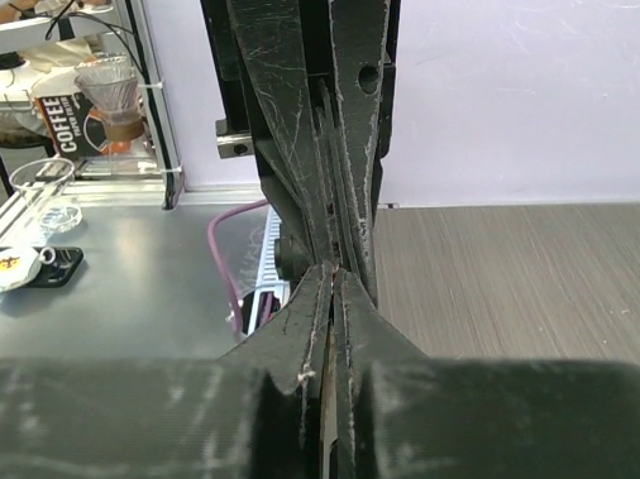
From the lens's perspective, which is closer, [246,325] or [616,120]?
[246,325]

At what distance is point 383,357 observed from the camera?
83 millimetres

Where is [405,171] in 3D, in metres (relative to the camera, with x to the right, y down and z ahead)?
(0.148, -0.118, 0.847)

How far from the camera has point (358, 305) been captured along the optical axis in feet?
0.366

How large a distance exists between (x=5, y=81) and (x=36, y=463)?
1454mm

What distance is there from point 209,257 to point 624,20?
696 millimetres

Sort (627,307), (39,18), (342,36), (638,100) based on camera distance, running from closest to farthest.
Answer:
(342,36) < (627,307) < (39,18) < (638,100)

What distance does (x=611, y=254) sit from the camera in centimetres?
69.4

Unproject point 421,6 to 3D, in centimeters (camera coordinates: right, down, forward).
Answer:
(14.5, -33.1, 68.5)

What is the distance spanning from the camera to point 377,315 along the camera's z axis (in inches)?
4.14

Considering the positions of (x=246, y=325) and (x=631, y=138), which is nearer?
(x=246, y=325)

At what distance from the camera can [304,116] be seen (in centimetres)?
16.5

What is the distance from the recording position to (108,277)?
703 mm

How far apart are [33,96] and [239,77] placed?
3.022 feet

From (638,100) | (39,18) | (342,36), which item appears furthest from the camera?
(638,100)

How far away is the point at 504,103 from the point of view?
0.767 m

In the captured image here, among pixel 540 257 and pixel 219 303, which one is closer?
pixel 219 303

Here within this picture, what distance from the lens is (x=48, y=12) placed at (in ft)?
2.194

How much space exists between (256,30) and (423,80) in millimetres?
649

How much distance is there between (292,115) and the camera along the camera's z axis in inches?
6.48

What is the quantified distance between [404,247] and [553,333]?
235 mm

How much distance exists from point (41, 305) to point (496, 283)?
23.72 inches

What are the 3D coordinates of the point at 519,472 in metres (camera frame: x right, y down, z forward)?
(0.012, 0.014, 0.030)
